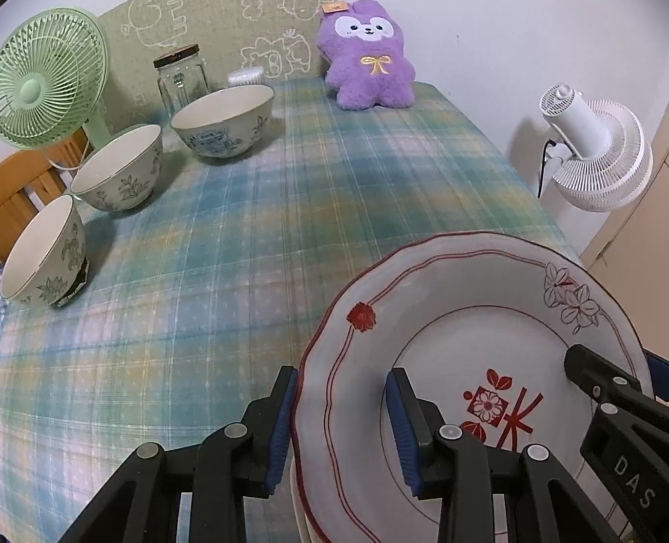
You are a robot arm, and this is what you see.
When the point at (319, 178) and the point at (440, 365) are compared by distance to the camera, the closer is the point at (440, 365).
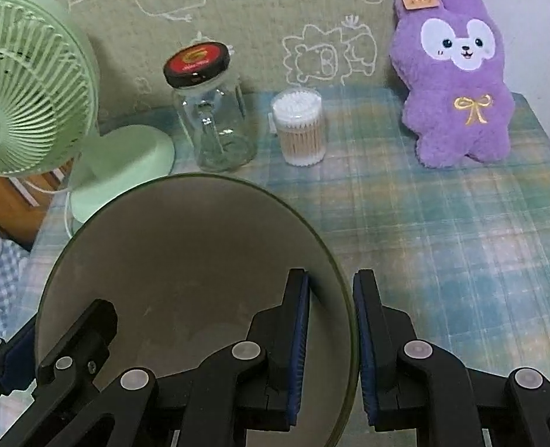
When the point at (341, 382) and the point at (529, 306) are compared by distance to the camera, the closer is the point at (341, 382).
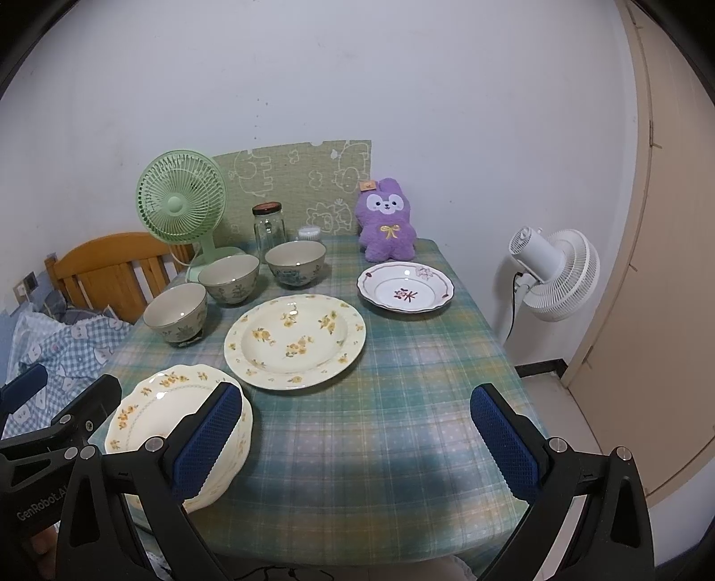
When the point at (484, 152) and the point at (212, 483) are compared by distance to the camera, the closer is the point at (212, 483).
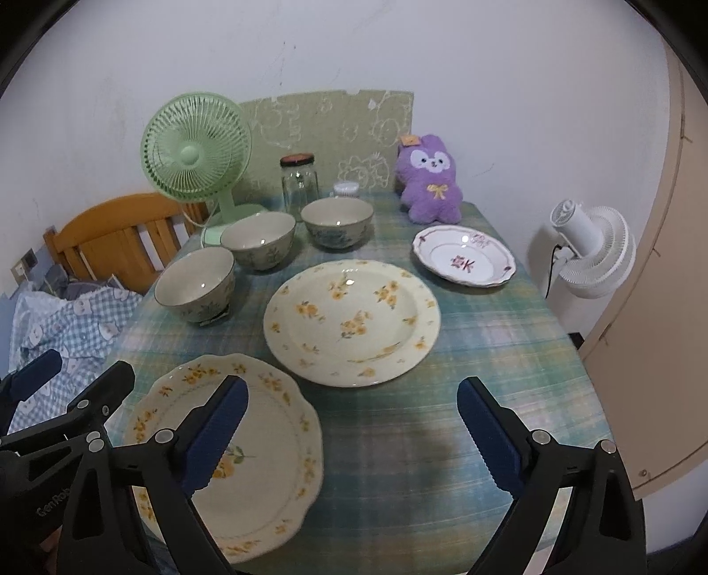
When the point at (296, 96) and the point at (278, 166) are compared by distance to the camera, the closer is the point at (296, 96).
